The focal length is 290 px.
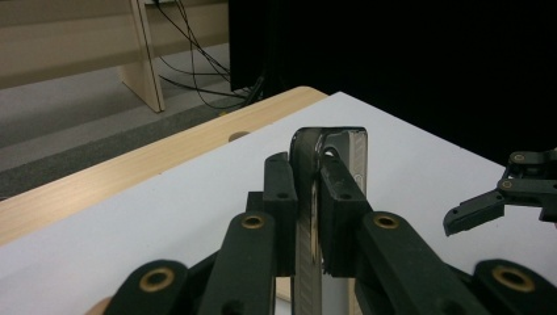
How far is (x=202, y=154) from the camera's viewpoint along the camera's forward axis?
17.49 inches

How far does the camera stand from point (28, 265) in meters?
0.269

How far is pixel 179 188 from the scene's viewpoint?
36.0cm

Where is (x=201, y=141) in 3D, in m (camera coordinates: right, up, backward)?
(-0.126, 0.028, -0.470)

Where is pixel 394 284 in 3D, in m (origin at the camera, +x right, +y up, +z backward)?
(0.022, -0.024, -0.054)

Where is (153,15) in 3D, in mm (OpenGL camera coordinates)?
(-615, 701, -1390)

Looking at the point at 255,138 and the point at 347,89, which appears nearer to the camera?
the point at 255,138

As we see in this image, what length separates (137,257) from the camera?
0.284 m

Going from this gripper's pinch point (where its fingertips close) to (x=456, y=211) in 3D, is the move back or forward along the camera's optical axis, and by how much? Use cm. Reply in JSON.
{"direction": "forward", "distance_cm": 7.6}

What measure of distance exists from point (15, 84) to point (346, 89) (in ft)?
4.644

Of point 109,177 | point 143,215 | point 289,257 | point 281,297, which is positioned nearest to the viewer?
point 289,257

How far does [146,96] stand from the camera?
1710mm

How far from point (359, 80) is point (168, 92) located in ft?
4.268

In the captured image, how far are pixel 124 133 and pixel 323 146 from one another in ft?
5.446

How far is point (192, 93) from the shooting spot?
1.910 meters

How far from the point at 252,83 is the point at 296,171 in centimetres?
152.4

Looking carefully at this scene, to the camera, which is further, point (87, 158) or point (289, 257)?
point (87, 158)

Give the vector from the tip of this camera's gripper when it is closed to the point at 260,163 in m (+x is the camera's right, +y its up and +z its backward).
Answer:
(-0.035, -0.001, -0.293)

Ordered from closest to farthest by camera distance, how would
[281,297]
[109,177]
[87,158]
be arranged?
[281,297], [109,177], [87,158]

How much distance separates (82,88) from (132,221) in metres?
1.995

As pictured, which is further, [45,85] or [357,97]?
[45,85]

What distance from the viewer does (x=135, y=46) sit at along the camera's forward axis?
1433mm

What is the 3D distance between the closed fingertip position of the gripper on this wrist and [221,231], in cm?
22.6

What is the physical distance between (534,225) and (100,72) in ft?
8.043

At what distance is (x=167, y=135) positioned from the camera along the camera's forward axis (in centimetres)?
153.7

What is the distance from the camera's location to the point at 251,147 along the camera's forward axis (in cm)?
43.3

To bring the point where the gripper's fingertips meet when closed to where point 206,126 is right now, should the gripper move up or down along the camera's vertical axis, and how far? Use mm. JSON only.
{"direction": "up", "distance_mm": 63}
